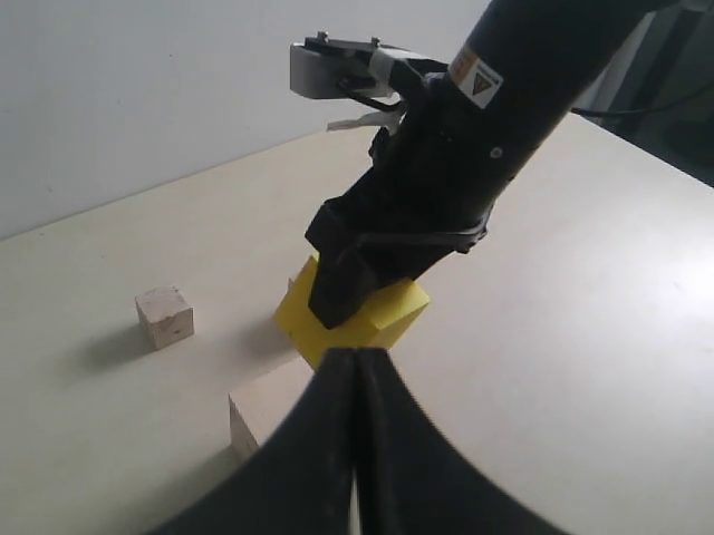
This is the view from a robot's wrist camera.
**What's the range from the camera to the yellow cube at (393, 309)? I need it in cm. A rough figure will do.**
That's 33cm.

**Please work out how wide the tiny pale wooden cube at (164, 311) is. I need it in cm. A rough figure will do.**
Around 4cm, I'd say.

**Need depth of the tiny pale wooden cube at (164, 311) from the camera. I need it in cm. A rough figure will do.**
The tiny pale wooden cube at (164, 311) sits about 51cm away.

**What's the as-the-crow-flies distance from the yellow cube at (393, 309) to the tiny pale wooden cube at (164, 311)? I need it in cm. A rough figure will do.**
The distance is about 27cm.

